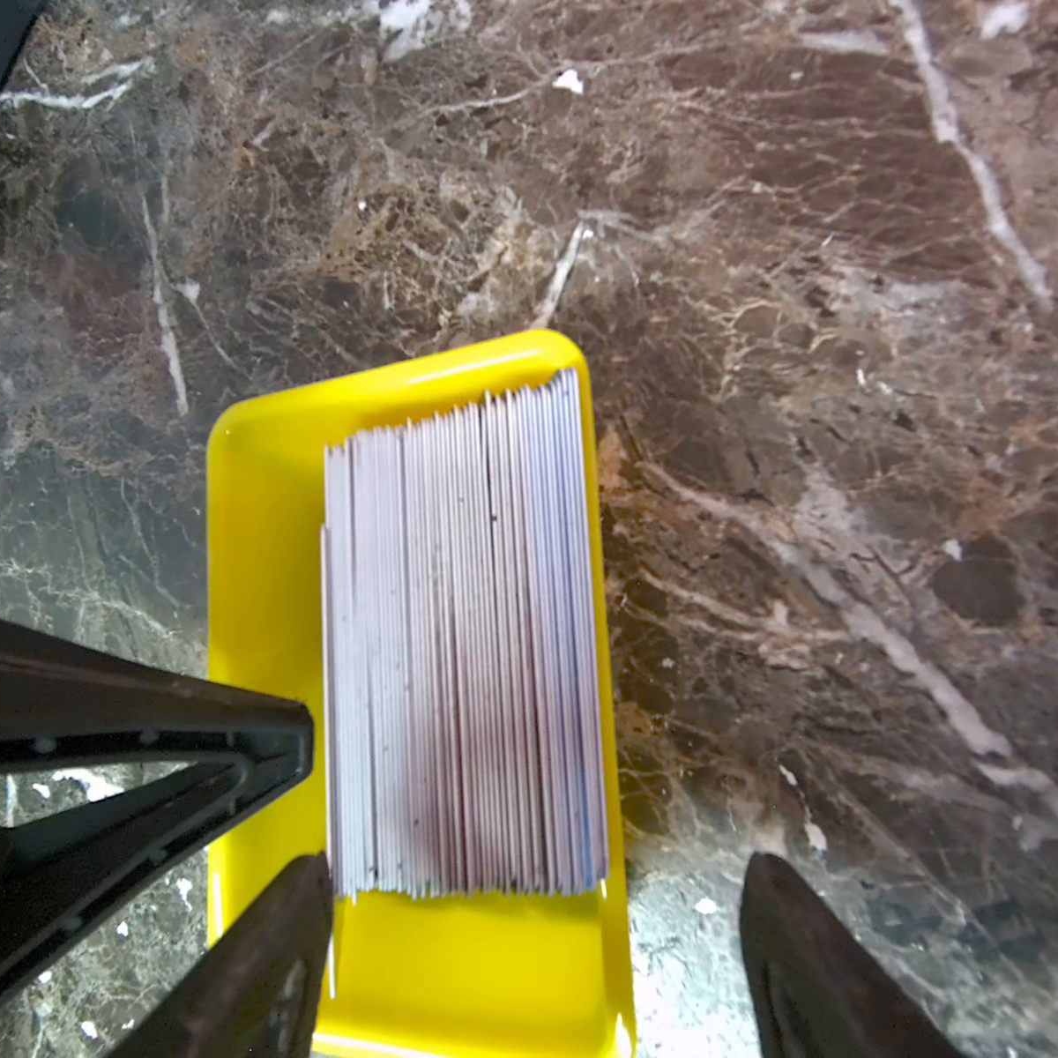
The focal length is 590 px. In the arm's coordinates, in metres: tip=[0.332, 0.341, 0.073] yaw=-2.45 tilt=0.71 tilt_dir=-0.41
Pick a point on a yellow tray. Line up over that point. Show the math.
Yellow tray: pixel (428, 1001)
Spot straight below the gripper: (542, 871)
Error right in the picture ≈ -0.032 m
Error up in the picture ≈ -0.034 m
Picture right, in the arm's axes = (cos(yaw), sin(yaw)) = (cos(-2.45), sin(-2.45)) = (-0.770, -0.638)
Picture up, in the arm's axes = (-sin(yaw), cos(yaw)) = (0.638, -0.770)
Move = error right × picture right + error up × picture up = -0.032 × (-0.770, -0.638) + (-0.034) × (0.638, -0.770) = (0.003, 0.047) m
New position = tip + move = (0.332, 0.341) + (0.003, 0.047) = (0.335, 0.388) m
Distance to move = √(0.003² + 0.047²) = 0.047 m
Lined up to begin with (within 0.02 m)? 0.047 ≥ 0.02, so no
